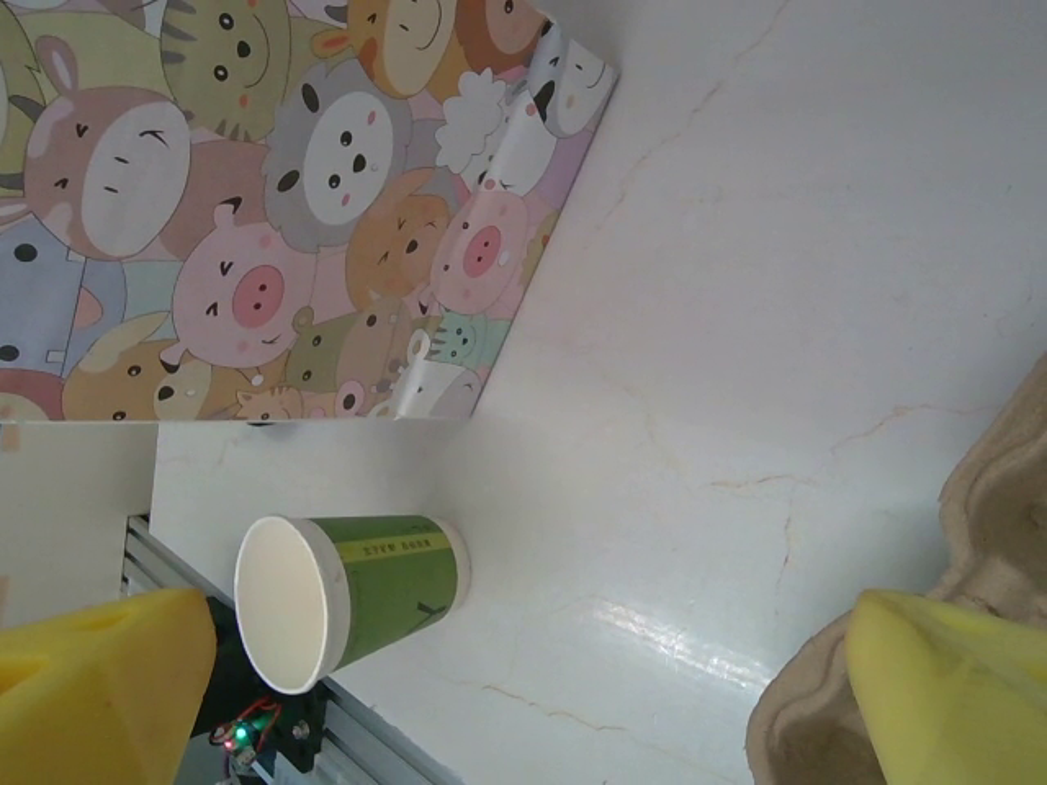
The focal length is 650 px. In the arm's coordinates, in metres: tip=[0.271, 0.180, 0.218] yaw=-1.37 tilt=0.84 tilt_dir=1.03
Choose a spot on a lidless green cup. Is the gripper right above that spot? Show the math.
Lidless green cup: pixel (332, 589)
Spot straight below the gripper: (858, 504)
Offset right in the image ≈ -0.202 m
Offset up in the image ≈ -0.046 m
Image right, in the arm's axes = (cos(yaw), sin(yaw)) = (cos(-1.37), sin(-1.37)) = (0.199, -0.980)
Image up, in the arm's axes = (-sin(yaw), cos(yaw)) = (0.980, 0.199)
Move = offset right * image right + offset up * image up = -0.202 * (0.199, -0.980) + (-0.046) * (0.980, 0.199) = (-0.085, 0.189) m
Goal = tip + move = (0.271, 0.180) + (-0.085, 0.189) = (0.186, 0.369) m
Length of the move = sqrt((-0.085)^2 + 0.189^2) = 0.207 m
Lined up (within 0.02 m)? 0.207 >= 0.02, so no
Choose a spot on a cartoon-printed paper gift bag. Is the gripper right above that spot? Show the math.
Cartoon-printed paper gift bag: pixel (282, 211)
Spot straight below the gripper: (858, 504)
Offset right in the image ≈ -0.160 m
Offset up in the image ≈ 0.110 m
Image right, in the arm's axes = (cos(yaw), sin(yaw)) = (cos(-1.37), sin(-1.37)) = (0.199, -0.980)
Image up, in the arm's axes = (-sin(yaw), cos(yaw)) = (0.980, 0.199)
Move = offset right * image right + offset up * image up = -0.160 * (0.199, -0.980) + 0.110 * (0.980, 0.199) = (0.076, 0.179) m
Goal = tip + move = (0.271, 0.180) + (0.076, 0.179) = (0.347, 0.359) m
Length of the move = sqrt(0.076^2 + 0.179^2) = 0.194 m
Lined up (within 0.02 m)? 0.194 >= 0.02, so no
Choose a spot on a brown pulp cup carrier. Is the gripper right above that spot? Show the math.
Brown pulp cup carrier: pixel (805, 740)
Spot straight below the gripper: (858, 504)
Offset right in the image ≈ -0.014 m
Offset up in the image ≈ -0.085 m
Image right, in the arm's axes = (cos(yaw), sin(yaw)) = (cos(-1.37), sin(-1.37)) = (0.199, -0.980)
Image up, in the arm's axes = (-sin(yaw), cos(yaw)) = (0.980, 0.199)
Move = offset right * image right + offset up * image up = -0.014 * (0.199, -0.980) + (-0.085) * (0.980, 0.199) = (-0.086, -0.003) m
Goal = tip + move = (0.271, 0.180) + (-0.086, -0.003) = (0.185, 0.177) m
Length of the move = sqrt((-0.086)^2 + (-0.003)^2) = 0.086 m
Lined up (within 0.02 m)? 0.086 >= 0.02, so no
